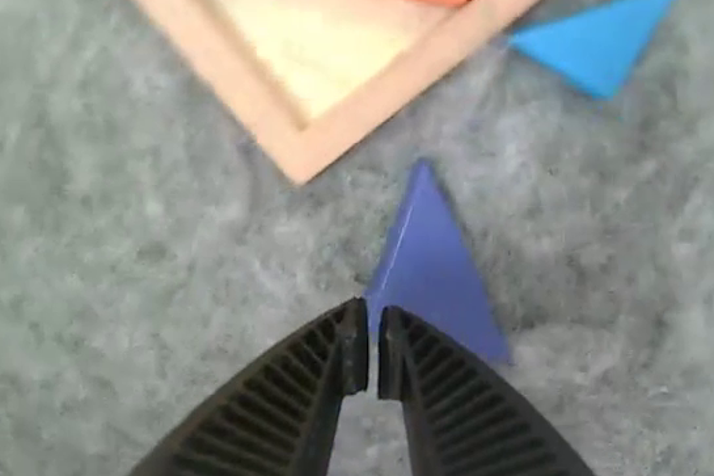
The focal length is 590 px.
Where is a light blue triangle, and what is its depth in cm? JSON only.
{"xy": [600, 37], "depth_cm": 15.3}
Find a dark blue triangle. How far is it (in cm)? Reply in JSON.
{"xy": [436, 273], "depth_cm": 16.0}
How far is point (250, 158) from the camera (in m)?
0.146
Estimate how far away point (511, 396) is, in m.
0.099
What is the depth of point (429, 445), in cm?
9.0
